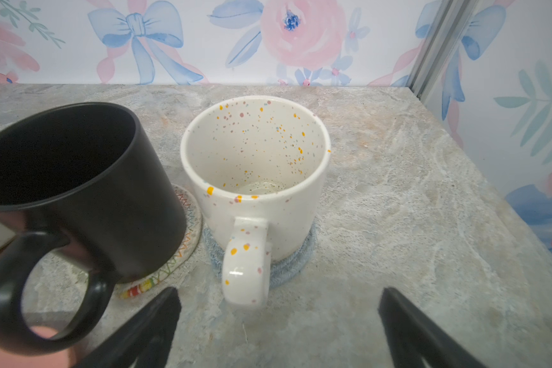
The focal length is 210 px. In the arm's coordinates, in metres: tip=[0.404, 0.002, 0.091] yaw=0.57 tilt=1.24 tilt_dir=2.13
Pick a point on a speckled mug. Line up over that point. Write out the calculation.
Speckled mug: pixel (255, 149)
Going straight down, the gripper lands at: (280, 338)
Gap right in the picture: about -0.025 m
Gap up in the picture: about 0.113 m
Picture right, in the arm's axes = (cos(yaw), sin(yaw)) = (cos(0.57), sin(0.57)) = (0.842, 0.540)
Picture up, in the arm's axes = (-sin(yaw), cos(yaw)) = (-0.540, 0.842)
Move = gap right * picture right + gap up * picture up = -0.025 * (0.842, 0.540) + 0.113 * (-0.540, 0.842) = (-0.082, 0.082) m
New position = tip + move = (0.404, 0.002) + (-0.082, 0.082) = (0.322, 0.084) m
Distance to move = sqrt((-0.082)^2 + 0.082^2) = 0.116 m
Lined up to begin with (within 0.02 m)? 0.116 >= 0.02, so no
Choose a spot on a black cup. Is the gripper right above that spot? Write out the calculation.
Black cup: pixel (83, 195)
Going straight down, the gripper lands at: (280, 338)
Gap right in the picture: about -0.099 m
Gap up in the picture: about 0.036 m
Picture right, in the arm's axes = (cos(yaw), sin(yaw)) = (cos(0.57), sin(0.57)) = (0.842, 0.540)
Picture up, in the arm's axes = (-sin(yaw), cos(yaw)) = (-0.540, 0.842)
Move = gap right * picture right + gap up * picture up = -0.099 * (0.842, 0.540) + 0.036 * (-0.540, 0.842) = (-0.103, -0.023) m
New position = tip + move = (0.404, 0.002) + (-0.103, -0.023) = (0.301, -0.021) m
Distance to move = sqrt((-0.103)^2 + (-0.023)^2) = 0.106 m
Lined up (within 0.02 m)? 0.106 >= 0.02, so no
